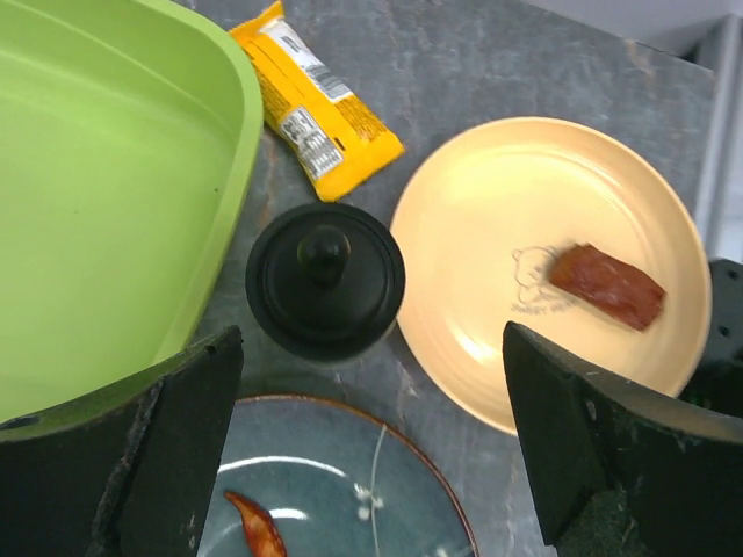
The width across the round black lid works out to 6.1 centimeters.
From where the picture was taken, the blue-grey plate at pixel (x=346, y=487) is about 24.8 centimeters away.
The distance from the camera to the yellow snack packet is 28.6 centimeters.
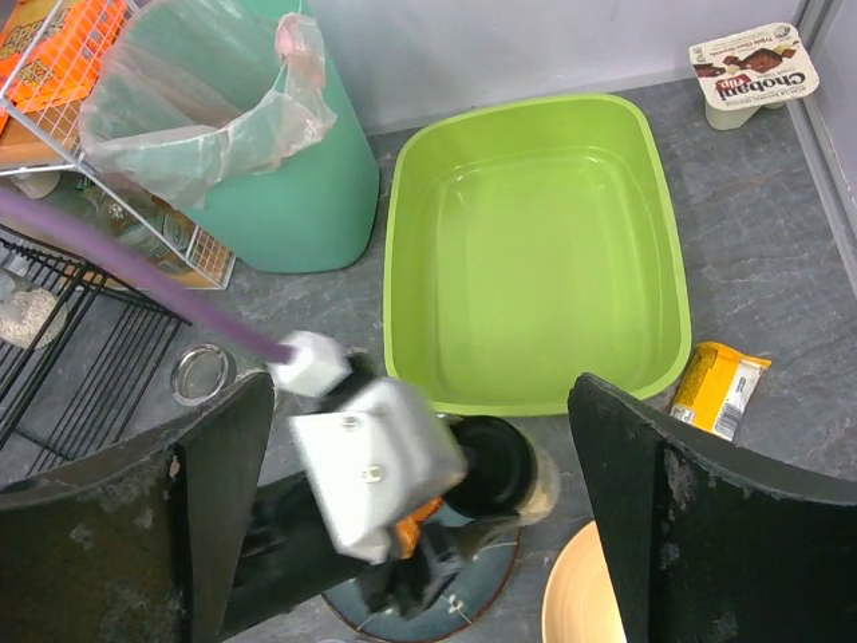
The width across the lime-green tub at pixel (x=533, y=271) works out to 28.1 centimeters.
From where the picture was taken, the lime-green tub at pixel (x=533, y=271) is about 58.8 centimeters away.
